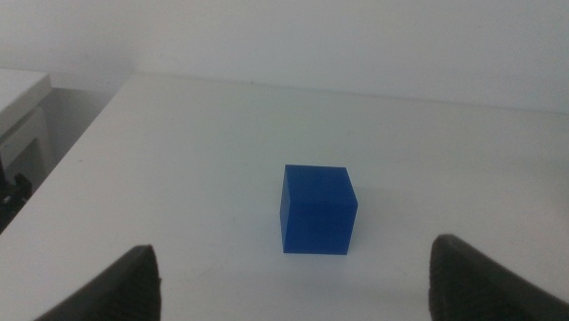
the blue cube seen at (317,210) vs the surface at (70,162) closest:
the blue cube seen at (317,210)
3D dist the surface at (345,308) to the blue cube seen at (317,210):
69 mm
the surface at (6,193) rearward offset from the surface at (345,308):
158 mm
